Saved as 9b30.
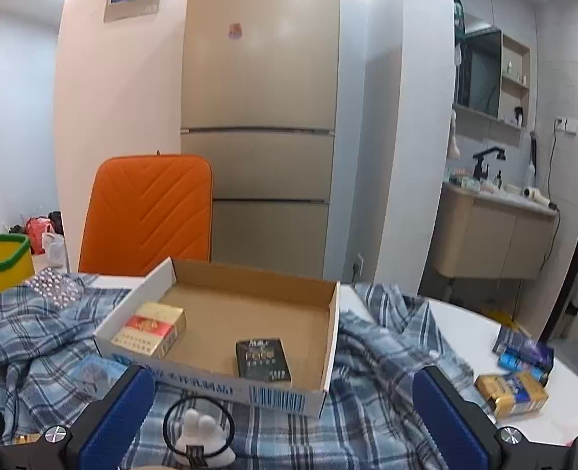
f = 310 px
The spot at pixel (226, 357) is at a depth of 30.7 cm.
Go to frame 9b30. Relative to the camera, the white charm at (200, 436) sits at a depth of 18.6 cm.
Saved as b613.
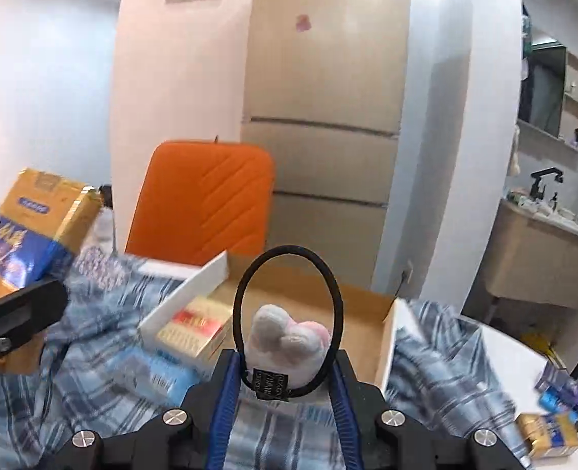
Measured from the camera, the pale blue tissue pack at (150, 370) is 23.4 cm away.
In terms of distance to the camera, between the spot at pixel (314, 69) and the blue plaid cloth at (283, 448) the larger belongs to the spot at pixel (314, 69).
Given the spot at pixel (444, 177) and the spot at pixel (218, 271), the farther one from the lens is the spot at pixel (444, 177).
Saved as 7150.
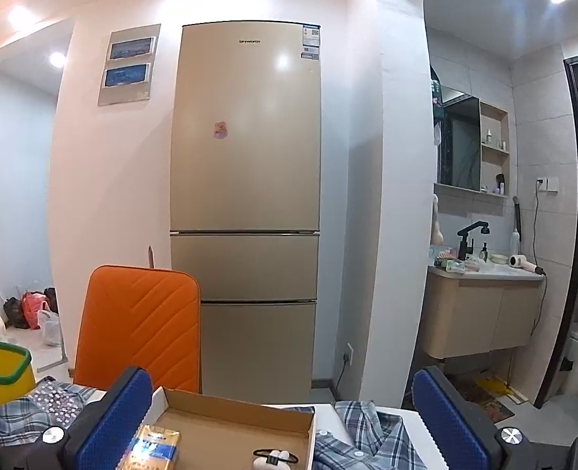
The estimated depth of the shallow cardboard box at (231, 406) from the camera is 39.3 cm.
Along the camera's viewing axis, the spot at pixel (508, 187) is 164.1 cm out.
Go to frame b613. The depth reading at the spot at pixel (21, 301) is 7.5 cm.
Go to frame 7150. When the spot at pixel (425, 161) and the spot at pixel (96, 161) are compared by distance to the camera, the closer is the spot at pixel (425, 161).
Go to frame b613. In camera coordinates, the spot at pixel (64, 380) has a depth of 21.3 cm.
